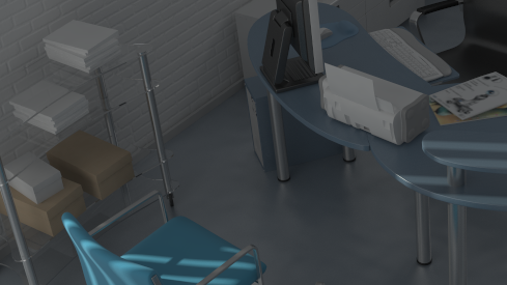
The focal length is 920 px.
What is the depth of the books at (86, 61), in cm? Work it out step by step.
Edges: (46, 53), (117, 53)
Actual span ≈ 30.4 cm
Span in the image = 117 - 46 = 71 px
Depth = focal length × actual span / span in the image = 920 × 30.4 / 71 = 393.9 cm
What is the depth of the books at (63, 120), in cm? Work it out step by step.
Edges: (28, 121), (85, 115)
Actual span ≈ 24.5 cm
Span in the image = √((85 - 28)² + (121 - 115)²) = 57 px
Depth = focal length × actual span / span in the image = 920 × 24.5 / 57 = 395.4 cm
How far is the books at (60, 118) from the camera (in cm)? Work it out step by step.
Edges: (41, 128), (87, 102)
Actual span ≈ 22.4 cm
Span in the image = √((87 - 41)² + (128 - 102)²) = 53 px
Depth = focal length × actual span / span in the image = 920 × 22.4 / 53 = 388.8 cm
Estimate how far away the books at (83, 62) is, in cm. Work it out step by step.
Edges: (49, 59), (117, 55)
Actual span ≈ 29.1 cm
Span in the image = √((117 - 49)² + (59 - 55)²) = 68 px
Depth = focal length × actual span / span in the image = 920 × 29.1 / 68 = 393.7 cm
